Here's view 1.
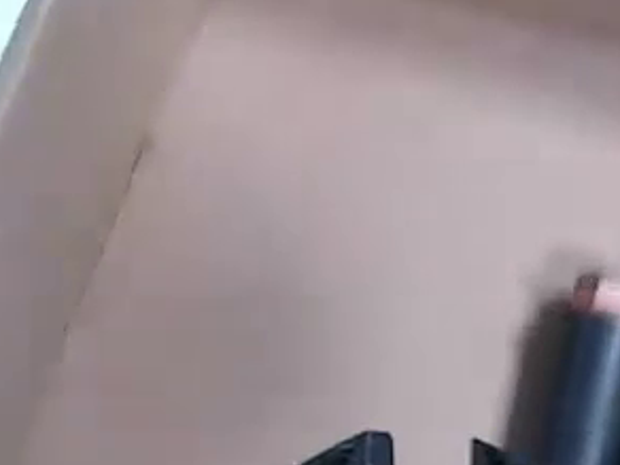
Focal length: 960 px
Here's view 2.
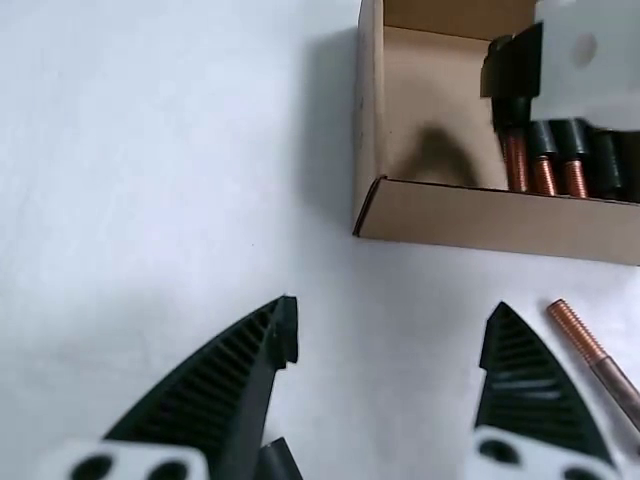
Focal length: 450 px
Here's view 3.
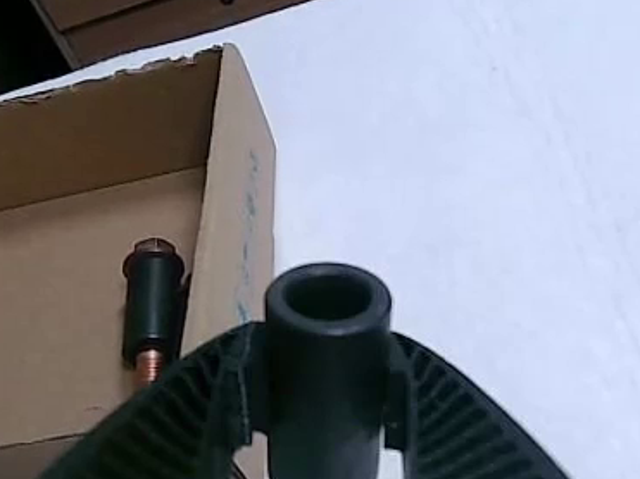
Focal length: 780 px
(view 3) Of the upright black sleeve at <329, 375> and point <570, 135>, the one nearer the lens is the upright black sleeve at <329, 375>.
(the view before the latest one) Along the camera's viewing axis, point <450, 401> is 0.19 m out.
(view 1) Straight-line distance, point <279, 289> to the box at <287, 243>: 0.01 m.
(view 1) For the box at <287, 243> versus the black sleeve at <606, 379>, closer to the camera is the black sleeve.
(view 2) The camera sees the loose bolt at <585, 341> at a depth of 0.19 m.
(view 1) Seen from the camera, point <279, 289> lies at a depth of 0.21 m.
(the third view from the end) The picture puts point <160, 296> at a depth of 0.22 m.
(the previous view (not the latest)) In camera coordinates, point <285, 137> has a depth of 0.22 m.
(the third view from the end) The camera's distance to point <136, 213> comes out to 0.22 m.
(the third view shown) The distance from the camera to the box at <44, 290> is 0.28 m.
